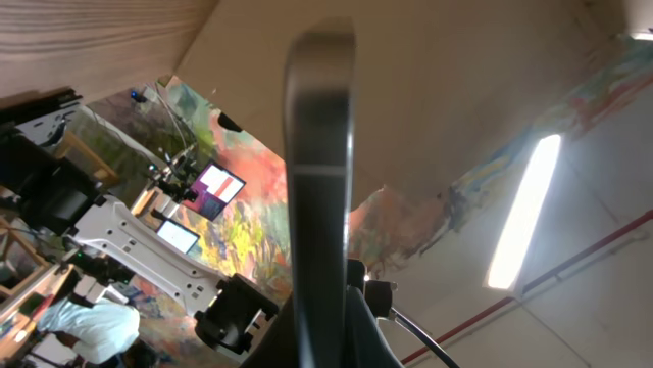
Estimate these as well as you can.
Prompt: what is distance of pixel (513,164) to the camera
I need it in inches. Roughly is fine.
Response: around 92 in

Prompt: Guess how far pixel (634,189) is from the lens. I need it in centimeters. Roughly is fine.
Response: around 191 cm

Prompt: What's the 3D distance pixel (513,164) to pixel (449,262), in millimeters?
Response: around 858 mm

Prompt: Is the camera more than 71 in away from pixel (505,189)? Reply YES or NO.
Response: YES

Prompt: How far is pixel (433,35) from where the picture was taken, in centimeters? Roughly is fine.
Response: around 78 cm

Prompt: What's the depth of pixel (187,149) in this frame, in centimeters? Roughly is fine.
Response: around 235 cm

